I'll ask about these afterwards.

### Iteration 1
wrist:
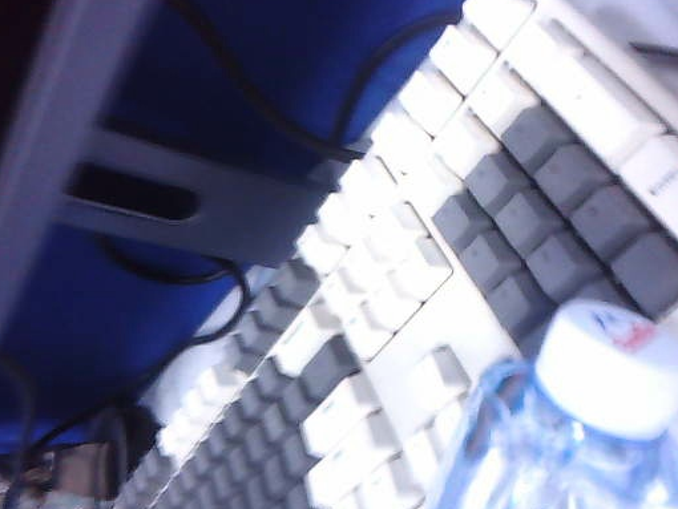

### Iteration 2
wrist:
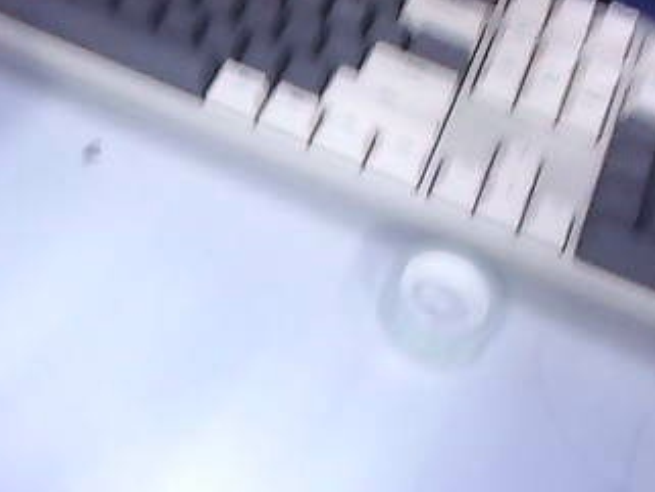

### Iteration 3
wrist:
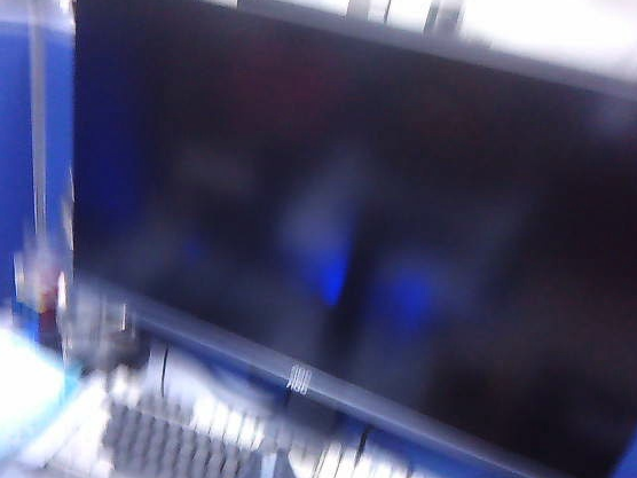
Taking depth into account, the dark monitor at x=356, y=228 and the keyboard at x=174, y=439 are 354 mm apart.
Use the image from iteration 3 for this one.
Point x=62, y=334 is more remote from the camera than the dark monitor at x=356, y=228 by 238 mm.
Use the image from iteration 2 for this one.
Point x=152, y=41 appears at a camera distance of 381 mm.
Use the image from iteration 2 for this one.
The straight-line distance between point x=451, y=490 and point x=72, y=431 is 138 mm.
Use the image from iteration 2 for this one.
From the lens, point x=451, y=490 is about 344 mm away.
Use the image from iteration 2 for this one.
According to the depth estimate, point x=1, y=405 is 324 mm from the camera.
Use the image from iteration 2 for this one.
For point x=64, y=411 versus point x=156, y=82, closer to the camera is point x=64, y=411.
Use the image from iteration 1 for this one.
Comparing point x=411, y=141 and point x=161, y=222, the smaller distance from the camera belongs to point x=411, y=141.
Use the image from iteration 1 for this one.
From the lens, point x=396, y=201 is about 246 mm away.
